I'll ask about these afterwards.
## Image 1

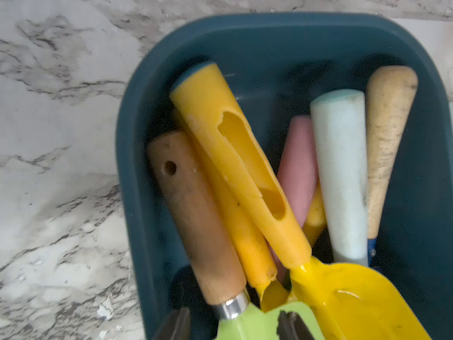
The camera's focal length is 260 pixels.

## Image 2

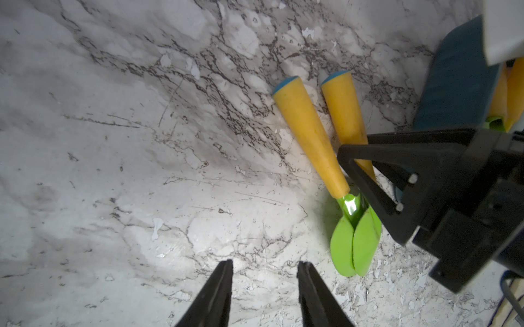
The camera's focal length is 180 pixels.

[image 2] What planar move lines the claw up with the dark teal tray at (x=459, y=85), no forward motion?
right 7.6 inches and up 2.9 inches
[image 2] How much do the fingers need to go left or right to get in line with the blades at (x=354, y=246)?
right 3.4 inches
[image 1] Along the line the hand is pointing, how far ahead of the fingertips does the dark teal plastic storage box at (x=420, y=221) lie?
about 2.5 inches
